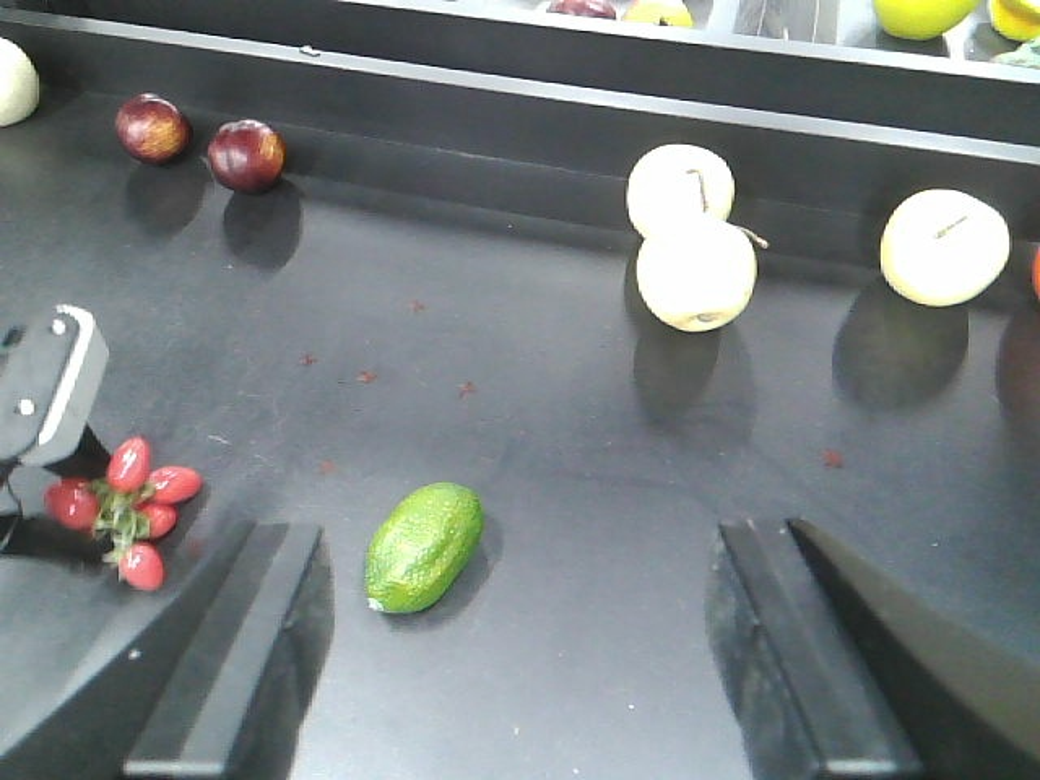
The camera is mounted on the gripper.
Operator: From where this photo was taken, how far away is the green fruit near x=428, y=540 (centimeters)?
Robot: 44
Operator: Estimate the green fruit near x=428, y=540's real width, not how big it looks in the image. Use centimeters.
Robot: 5
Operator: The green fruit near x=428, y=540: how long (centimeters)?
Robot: 8
